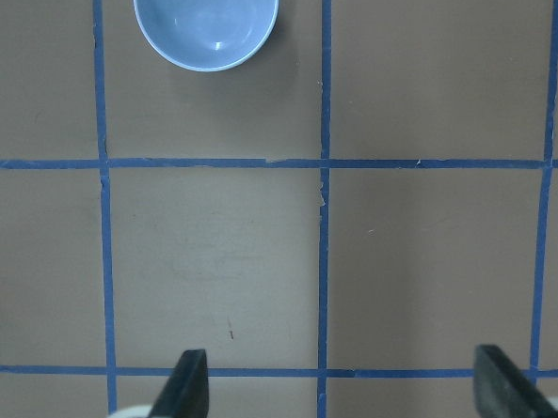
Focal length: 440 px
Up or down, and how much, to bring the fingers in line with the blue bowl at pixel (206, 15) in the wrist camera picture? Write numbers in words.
twenty-two centimetres up
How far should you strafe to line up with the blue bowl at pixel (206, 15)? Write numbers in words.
twelve centimetres left
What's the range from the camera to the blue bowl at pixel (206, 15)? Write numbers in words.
forty-five centimetres
